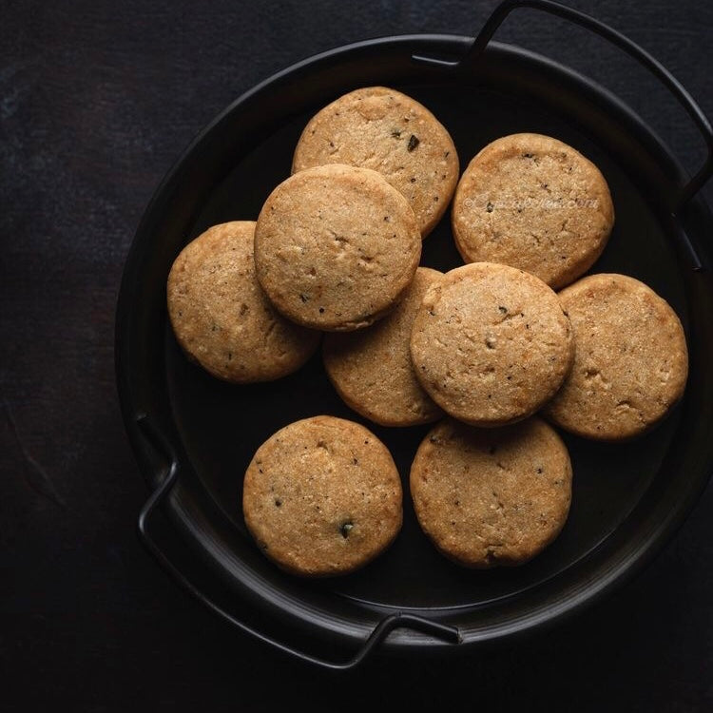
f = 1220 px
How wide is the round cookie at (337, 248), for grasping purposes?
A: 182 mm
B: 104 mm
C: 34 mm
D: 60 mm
D
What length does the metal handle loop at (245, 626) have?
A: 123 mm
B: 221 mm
A
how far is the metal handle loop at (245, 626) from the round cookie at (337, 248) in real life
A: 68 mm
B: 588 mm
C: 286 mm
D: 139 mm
D
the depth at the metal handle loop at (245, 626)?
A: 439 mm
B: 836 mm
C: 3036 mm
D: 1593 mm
A
